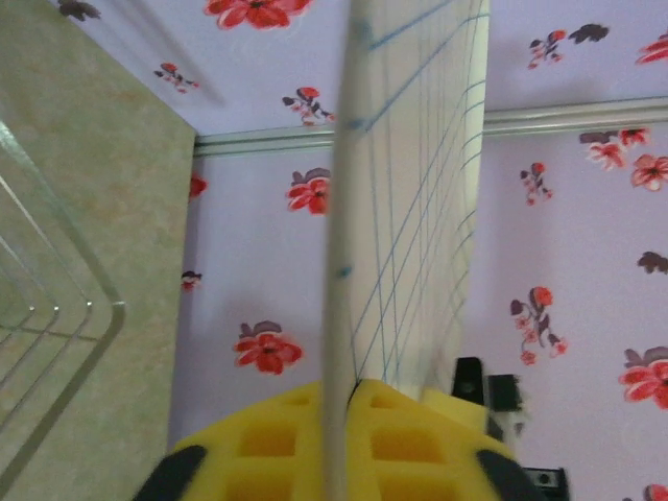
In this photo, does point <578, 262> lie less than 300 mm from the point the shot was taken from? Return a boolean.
false
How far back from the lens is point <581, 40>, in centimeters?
Looks like 48.9 cm.
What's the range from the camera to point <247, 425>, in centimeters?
Its depth is about 7.0 cm.
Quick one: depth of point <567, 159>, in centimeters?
63.4 cm, roughly.
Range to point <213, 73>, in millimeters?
Roughly 560 mm.
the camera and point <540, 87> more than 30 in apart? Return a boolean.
false
